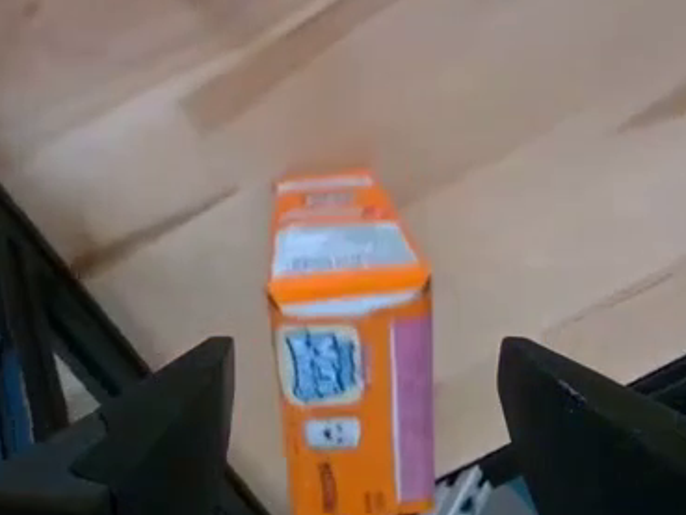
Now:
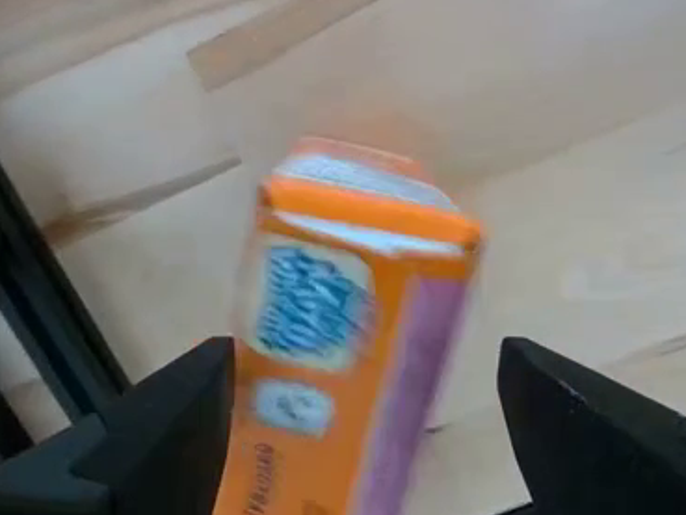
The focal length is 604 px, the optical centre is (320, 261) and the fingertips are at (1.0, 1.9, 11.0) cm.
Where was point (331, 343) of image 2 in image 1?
[346, 385]
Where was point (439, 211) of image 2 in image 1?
[397, 267]
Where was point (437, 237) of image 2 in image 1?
[399, 288]
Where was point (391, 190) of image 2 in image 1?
[358, 256]
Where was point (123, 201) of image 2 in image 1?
[139, 234]
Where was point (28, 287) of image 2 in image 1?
[69, 319]
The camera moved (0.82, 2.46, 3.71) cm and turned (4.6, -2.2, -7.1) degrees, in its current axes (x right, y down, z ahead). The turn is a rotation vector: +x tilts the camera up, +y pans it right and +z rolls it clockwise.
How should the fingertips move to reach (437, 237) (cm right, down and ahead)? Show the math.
In image 1: (399, 288)
Lens distortion: small
With the camera's turn undone = (399, 288) rotated by (-4.6, 2.2, 7.1) degrees = (416, 348)
Disparity in y = 348 - 237 = 111 px
Pixels from centre = 348 - 261 = 87 px
Depth = (focal length * move down - pixels from centre * move ahead) / disparity = (604 * 2.46 - 87 * 3.71) / 111 = (1485.84 - 322.77) / 111 = 1163.07 / 111 = 10.5 cm
Right of the camera = (x - centre x) * depth / focal length = (437 - 320) * 10.5 / 604 = 2.0 cm
Down from the camera = (y - centre y) * depth / focal length = (237 - 261) * 10.5 / 604 = -0.4 cm
Offset = (right, down, depth) - fingertips = (2.0, -0.4, 10.5) - (1.0, 1.9, 11.0) = (1.0, -2.3, -0.5) cm
If I closed now, would that point be between the fingertips? no
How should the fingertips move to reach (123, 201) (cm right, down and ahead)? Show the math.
In image 1: (139, 234)
Lens distortion: small
With the camera's turn undone = (139, 234) rotated by (-4.6, 2.2, 7.1) degrees = (166, 262)
Disparity in y = 262 - 201 = 61 px
Pixels from centre = 262 - 261 = 1 px
Depth = (focal length * move down - pixels from centre * move ahead) / disparity = (604 * 2.46 - 1 * 3.71) / 61 = (1485.84 - 3.71) / 61 = 1482.13 / 61 = 24.3 cm
Right of the camera = (x - centre x) * depth / focal length = (123 - 320) * 24.3 / 604 = -7.9 cm
Down from the camera = (y - centre y) * depth / focal length = (201 - 261) * 24.3 / 604 = -2.4 cm
Offset = (right, down, depth) - fingertips = (-7.9, -2.4, 24.3) - (1.0, 1.9, 11.0) = (-8.9, -4.3, 13.3) cm
If I closed now, would that point be between the fingertips? no
